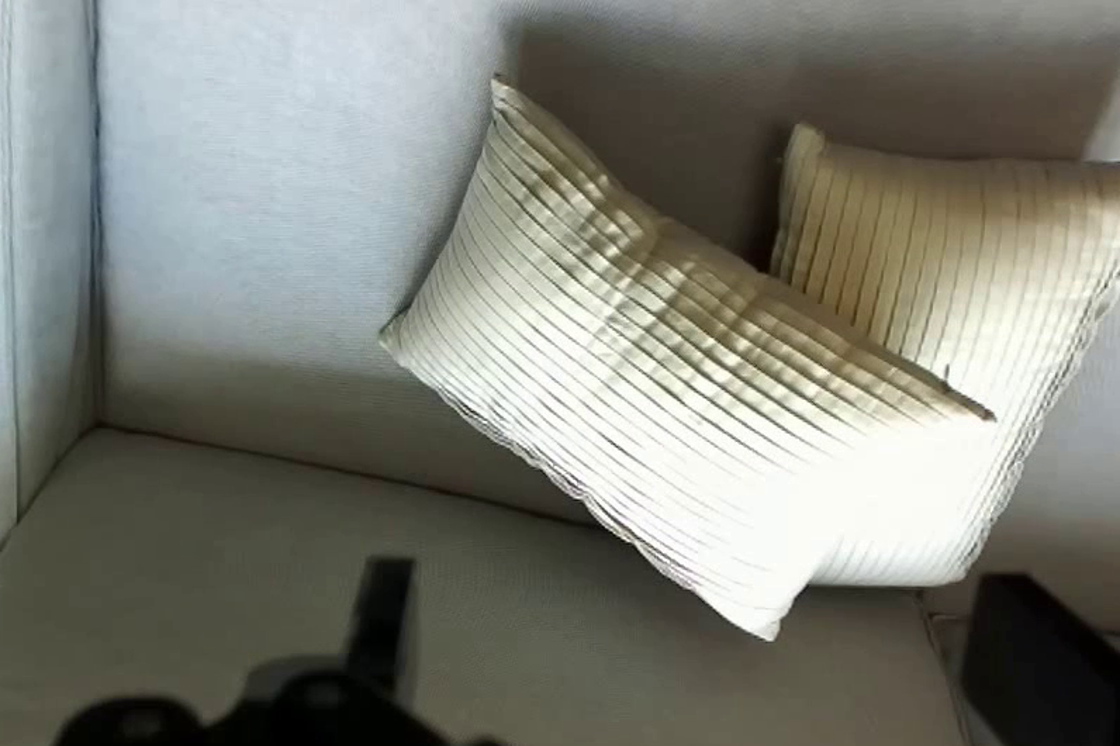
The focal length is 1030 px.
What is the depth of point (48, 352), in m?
0.863
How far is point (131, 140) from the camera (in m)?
0.834
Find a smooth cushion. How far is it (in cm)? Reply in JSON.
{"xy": [175, 572], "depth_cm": 89.9}
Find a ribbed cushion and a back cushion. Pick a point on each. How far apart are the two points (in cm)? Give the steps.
Ribbed cushion: at (670, 382), depth ≈ 74.3 cm
Back cushion: at (287, 107), depth ≈ 81.7 cm
Offset in the image plane ≈ 36.7 cm
Depth offset = 81.7 − 74.3 = 7.4 cm
Total distance = √(offset in the image plane² + depth offset²) = √(36.7² + 7.4²) = 37.4 cm
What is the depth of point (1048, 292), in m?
0.763
